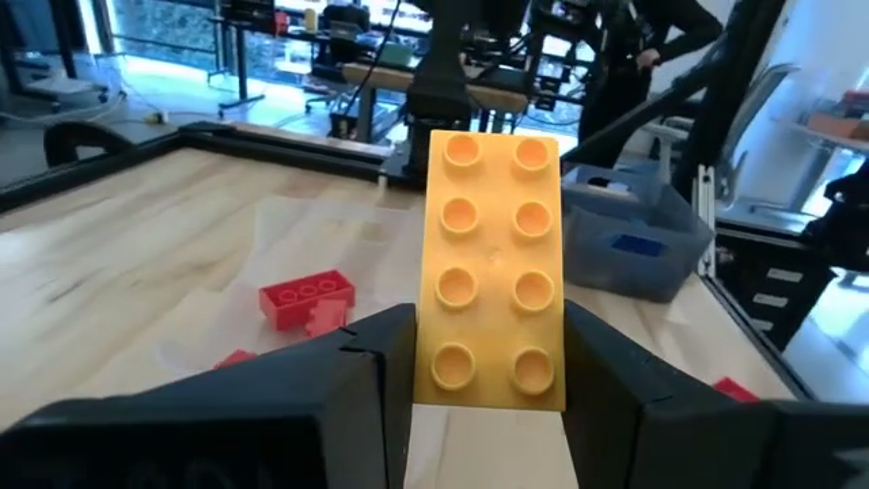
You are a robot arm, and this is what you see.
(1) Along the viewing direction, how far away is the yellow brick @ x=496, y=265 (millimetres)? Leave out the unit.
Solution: 97
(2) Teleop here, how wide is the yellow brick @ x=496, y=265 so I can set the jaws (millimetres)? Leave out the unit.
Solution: 31
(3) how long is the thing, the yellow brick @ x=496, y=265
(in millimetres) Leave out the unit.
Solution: 62
